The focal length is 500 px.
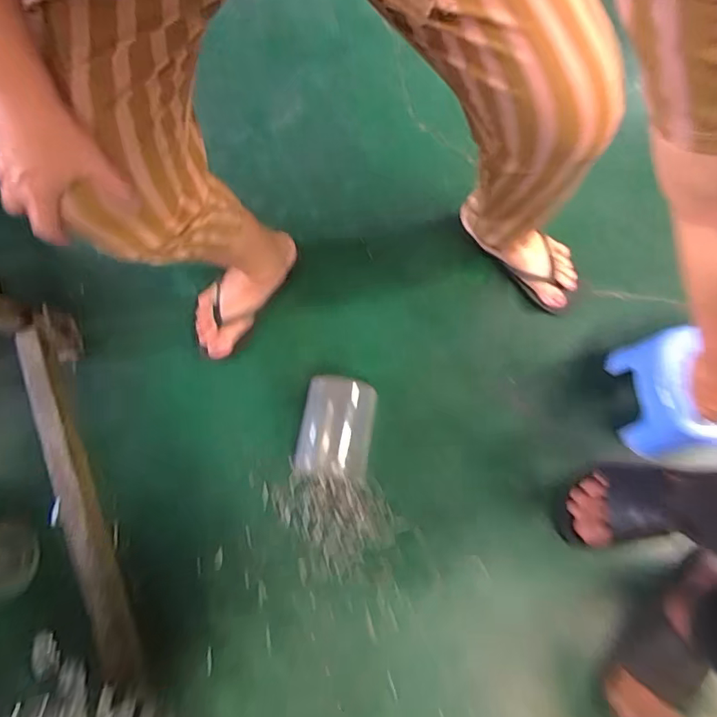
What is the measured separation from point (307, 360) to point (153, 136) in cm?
42.9

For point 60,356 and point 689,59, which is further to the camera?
point 60,356

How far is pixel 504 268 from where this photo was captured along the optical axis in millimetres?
797

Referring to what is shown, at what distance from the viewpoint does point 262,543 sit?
76.7cm

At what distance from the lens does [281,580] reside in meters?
0.748

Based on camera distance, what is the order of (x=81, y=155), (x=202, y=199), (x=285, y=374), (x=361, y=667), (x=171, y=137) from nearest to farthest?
(x=81, y=155), (x=171, y=137), (x=202, y=199), (x=361, y=667), (x=285, y=374)

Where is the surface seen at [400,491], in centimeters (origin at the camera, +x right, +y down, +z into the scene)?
(6.8, 19.8, 76.3)

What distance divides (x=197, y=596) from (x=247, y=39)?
3.301ft

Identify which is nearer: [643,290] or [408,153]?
[643,290]

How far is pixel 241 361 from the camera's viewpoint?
84.4 centimetres

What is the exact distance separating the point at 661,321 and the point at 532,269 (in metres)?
0.218

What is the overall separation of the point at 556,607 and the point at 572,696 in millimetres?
109

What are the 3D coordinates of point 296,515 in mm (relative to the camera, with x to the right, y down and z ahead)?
(-86, 229, 771)

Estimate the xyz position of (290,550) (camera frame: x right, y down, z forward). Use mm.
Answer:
(-93, 276, 758)

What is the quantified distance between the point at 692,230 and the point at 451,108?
66.4 centimetres

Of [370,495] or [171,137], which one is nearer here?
[171,137]

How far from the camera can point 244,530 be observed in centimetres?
77.5

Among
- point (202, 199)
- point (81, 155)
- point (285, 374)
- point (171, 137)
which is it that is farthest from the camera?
point (285, 374)

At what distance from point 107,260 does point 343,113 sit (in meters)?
0.500

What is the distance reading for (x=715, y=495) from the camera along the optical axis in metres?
0.403

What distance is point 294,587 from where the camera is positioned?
0.744m

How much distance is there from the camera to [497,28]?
15.43 inches

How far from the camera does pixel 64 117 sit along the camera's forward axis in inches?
15.74
